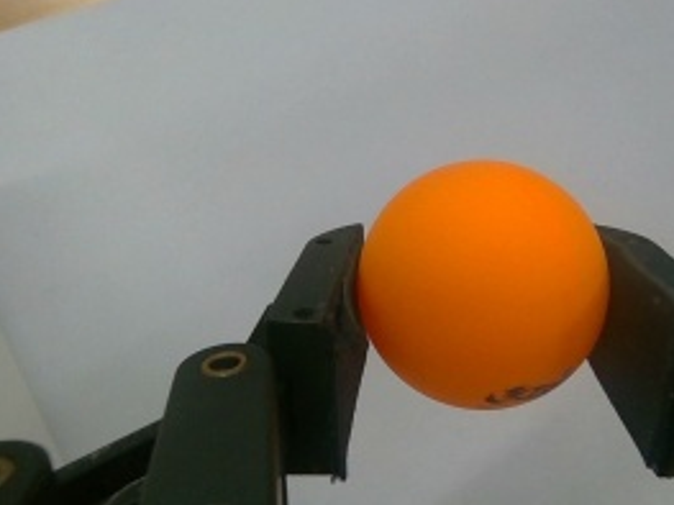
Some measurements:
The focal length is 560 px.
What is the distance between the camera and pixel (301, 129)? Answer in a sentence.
Pixel (301, 129) lies at roughly 29 cm from the camera.
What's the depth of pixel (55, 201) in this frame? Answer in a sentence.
Along the camera's viewing axis, pixel (55, 201) is 27 cm out.
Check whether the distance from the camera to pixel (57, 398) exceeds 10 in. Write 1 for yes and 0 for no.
0
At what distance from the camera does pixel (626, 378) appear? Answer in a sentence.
Seen from the camera, pixel (626, 378) lies at a depth of 7 cm.
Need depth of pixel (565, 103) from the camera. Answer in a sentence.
Pixel (565, 103) is at a depth of 30 cm.
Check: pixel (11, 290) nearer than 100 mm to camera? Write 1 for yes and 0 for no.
0
